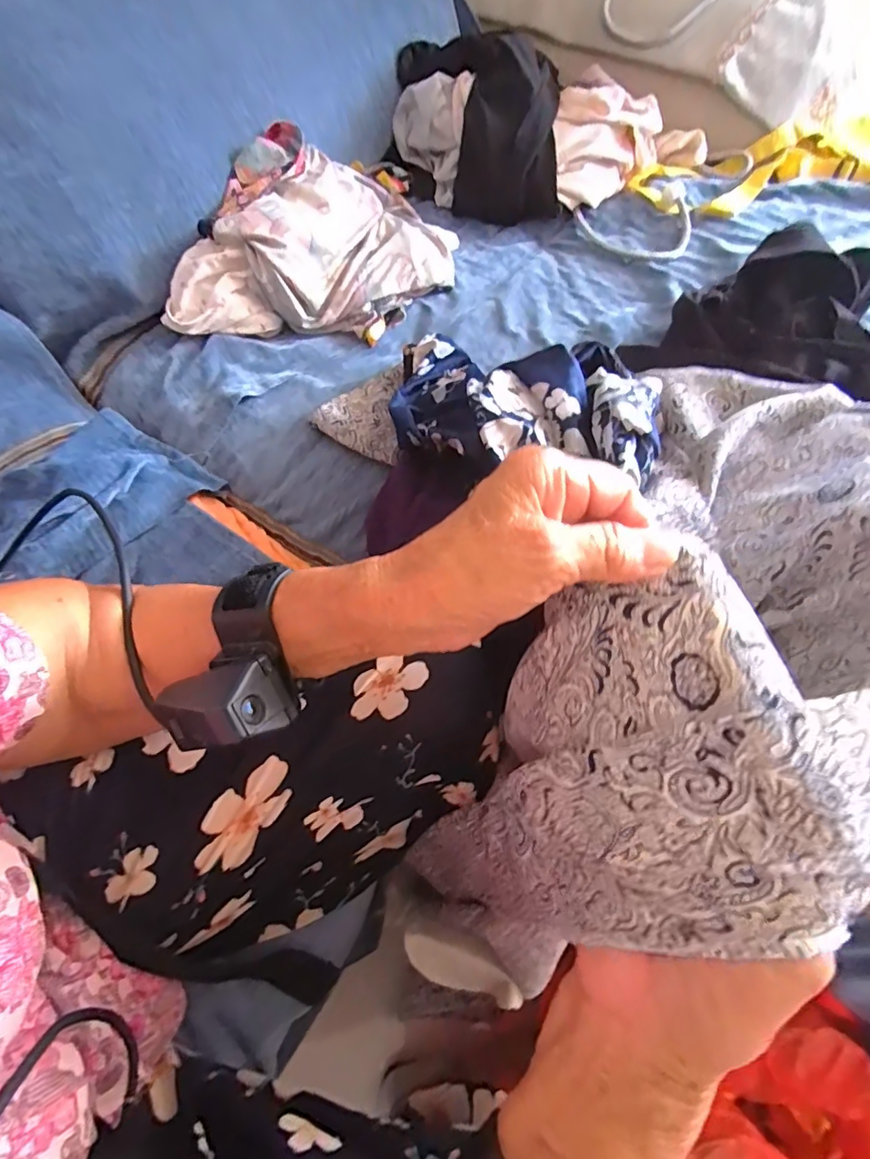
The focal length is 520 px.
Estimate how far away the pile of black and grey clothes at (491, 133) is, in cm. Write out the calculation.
Edge pixels: (485, 33), (485, 223)
Actual size: about 23.8 cm
Size in the image = 223 - 33 = 190 px
Distance = focal length * actual size / size in the image = 520 * 23.8 / 190 = 65.1 cm
